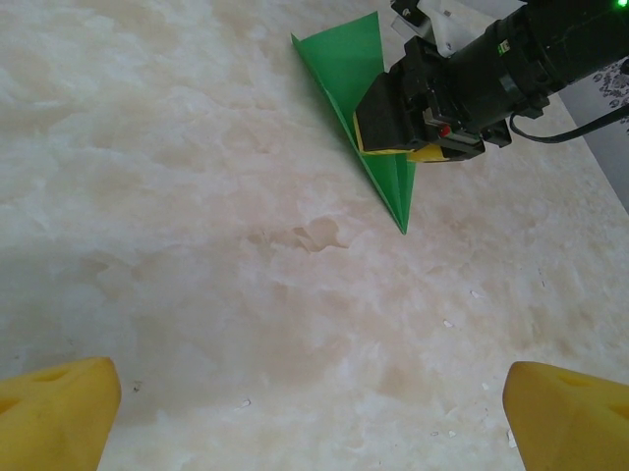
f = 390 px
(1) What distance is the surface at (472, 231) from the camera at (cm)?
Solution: Looks like 38.2 centimeters.
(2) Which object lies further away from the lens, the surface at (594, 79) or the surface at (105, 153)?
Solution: The more distant is the surface at (594, 79).
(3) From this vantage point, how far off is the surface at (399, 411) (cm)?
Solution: About 25.6 centimeters.
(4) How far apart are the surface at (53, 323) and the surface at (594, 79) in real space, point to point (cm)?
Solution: It comes to 89.6 centimeters.
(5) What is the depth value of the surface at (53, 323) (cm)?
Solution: Depth: 18.5 centimeters.
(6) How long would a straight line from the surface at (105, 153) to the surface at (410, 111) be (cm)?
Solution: approx 20.4 centimeters
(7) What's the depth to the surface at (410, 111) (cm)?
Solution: It's roughly 27.4 centimeters from the lens.
